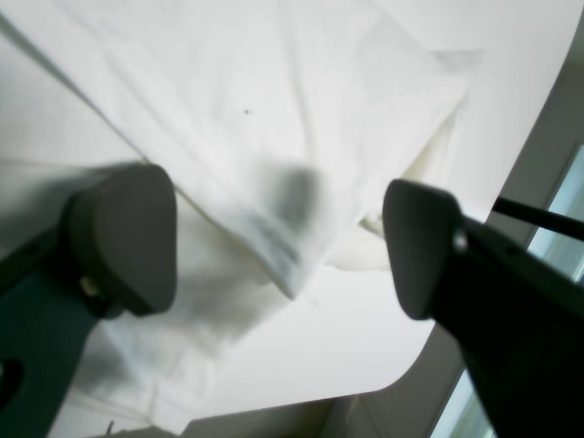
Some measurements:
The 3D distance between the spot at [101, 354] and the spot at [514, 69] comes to 11.4 inches.
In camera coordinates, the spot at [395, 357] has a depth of 10.7 inches.
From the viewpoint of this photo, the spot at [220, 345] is 6.5 inches away.
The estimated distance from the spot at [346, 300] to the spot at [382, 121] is 4.4 inches.
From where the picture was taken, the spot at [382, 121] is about 6.2 inches away.
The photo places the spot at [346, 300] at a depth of 8.4 inches.
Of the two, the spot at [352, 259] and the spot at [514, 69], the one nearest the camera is the spot at [352, 259].
